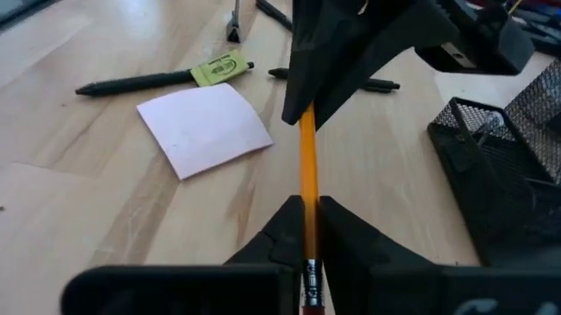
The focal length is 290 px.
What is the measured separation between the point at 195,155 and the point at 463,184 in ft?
0.662

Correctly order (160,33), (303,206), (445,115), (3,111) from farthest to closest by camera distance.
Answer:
(160,33)
(445,115)
(3,111)
(303,206)

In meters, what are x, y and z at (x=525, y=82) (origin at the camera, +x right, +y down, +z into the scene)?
(0.350, -0.110, 0.402)

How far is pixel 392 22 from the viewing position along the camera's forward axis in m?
0.125

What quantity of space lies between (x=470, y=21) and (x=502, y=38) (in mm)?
21

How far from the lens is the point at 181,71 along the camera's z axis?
23.7 centimetres

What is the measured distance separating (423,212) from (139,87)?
0.771 ft

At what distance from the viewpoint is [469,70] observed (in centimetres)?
15.8

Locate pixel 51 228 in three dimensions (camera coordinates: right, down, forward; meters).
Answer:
(-0.118, 0.036, 0.144)

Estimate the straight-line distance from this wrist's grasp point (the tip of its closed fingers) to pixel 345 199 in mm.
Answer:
96

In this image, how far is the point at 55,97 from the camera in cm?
19.9

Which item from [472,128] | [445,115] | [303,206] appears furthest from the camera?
[445,115]

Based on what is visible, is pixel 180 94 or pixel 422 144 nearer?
pixel 180 94

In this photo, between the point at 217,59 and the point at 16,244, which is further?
the point at 217,59

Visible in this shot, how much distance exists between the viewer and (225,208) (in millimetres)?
173

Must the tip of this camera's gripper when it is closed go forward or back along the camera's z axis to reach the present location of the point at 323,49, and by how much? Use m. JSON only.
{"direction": "forward", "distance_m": 0.019}

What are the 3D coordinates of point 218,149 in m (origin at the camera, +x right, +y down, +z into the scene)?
(-0.044, -0.007, 0.198)

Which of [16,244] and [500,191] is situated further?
[500,191]

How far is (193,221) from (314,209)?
0.091m

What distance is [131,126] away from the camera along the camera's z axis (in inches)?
7.79

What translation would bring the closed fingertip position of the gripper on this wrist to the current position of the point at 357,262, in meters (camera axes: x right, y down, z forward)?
(0.006, 0.005, -0.046)

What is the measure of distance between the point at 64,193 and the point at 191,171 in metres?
0.069

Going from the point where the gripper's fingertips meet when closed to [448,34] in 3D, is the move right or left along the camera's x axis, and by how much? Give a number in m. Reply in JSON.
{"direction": "right", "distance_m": 0.072}

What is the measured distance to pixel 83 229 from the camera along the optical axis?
0.482 feet

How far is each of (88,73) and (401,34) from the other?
8.97 inches

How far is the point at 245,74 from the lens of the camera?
26.6 centimetres

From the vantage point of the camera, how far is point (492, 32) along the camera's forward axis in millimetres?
140
